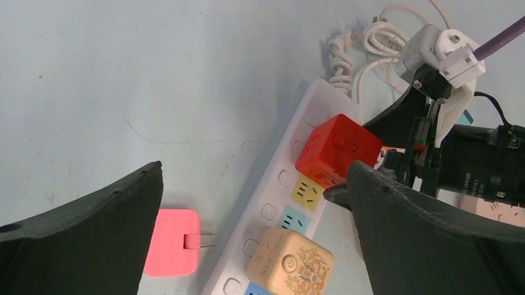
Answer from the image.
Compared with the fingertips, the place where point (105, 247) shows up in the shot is lower.
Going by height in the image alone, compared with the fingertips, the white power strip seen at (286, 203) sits lower.
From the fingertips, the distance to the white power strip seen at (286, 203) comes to 21.5 centimetres.
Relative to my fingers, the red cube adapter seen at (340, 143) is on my right.
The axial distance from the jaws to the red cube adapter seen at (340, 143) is 11.3 centimetres.
